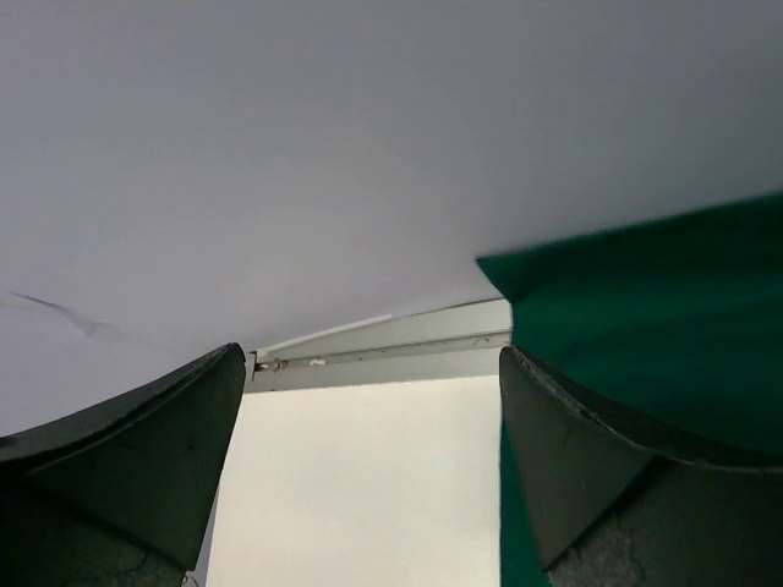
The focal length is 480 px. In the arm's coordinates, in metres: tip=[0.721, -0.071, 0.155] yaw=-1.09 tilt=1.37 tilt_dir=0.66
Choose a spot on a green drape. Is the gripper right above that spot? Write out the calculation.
Green drape: at (658, 314)
Where the gripper would land: (562, 414)
Error right in the picture ≈ 0.055 m
Error up in the picture ≈ 0.040 m
Picture right, in the arm's axes = (cos(yaw), sin(yaw)) = (cos(-1.09), sin(-1.09)) = (0.462, -0.887)
Picture up, in the arm's axes = (-sin(yaw), cos(yaw)) = (0.887, 0.462)
Move = error right * picture right + error up * picture up = 0.055 * (0.462, -0.887) + 0.040 * (0.887, 0.462) = (0.061, -0.030) m
Target = tip + move = (0.721, -0.071) + (0.061, -0.030) = (0.782, -0.101) m
Length of the move = sqrt(0.061^2 + (-0.030)^2) = 0.068 m
Lined up (within 0.02 m)? 0.068 >= 0.02, so no
